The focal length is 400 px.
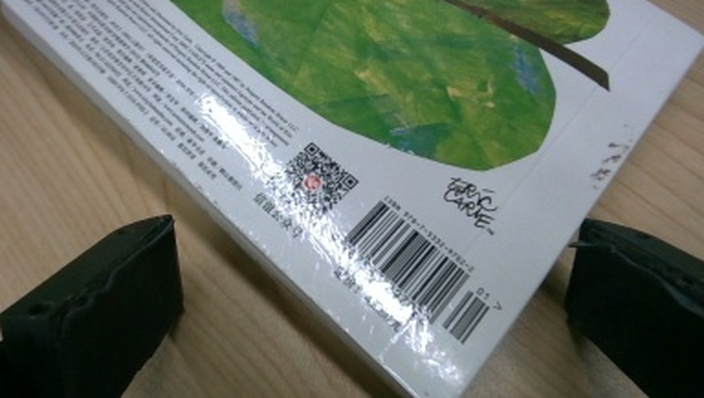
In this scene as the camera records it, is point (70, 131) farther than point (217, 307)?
Yes

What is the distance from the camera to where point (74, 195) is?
10.4 centimetres

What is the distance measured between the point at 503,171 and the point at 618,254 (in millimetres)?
31

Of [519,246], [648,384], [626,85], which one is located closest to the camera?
[648,384]

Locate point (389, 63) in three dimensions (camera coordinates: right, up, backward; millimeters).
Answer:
(10, 37, -108)

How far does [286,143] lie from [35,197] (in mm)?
72

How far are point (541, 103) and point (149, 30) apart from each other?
0.11 m

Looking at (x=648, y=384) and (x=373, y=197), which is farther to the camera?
(x=373, y=197)

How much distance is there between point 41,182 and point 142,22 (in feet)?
0.17

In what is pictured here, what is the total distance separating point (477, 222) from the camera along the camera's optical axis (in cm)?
9.0

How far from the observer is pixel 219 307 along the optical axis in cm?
9.3

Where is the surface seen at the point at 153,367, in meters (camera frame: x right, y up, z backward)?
(-0.045, -0.038, -0.087)

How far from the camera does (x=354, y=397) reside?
3.39 inches

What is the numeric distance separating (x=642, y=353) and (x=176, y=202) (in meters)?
0.11

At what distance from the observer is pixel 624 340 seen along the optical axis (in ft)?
0.24

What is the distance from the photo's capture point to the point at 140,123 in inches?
3.77

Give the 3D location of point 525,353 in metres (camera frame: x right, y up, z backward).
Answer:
(0.039, -0.035, -0.091)

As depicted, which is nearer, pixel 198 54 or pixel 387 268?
pixel 387 268

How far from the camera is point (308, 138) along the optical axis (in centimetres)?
9.6

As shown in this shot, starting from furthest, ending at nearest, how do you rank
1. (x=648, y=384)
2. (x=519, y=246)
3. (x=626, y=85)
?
(x=626, y=85)
(x=519, y=246)
(x=648, y=384)

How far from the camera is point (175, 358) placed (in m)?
0.09

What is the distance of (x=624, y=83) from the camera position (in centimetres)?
11.1

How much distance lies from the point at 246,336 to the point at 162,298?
0.95 inches
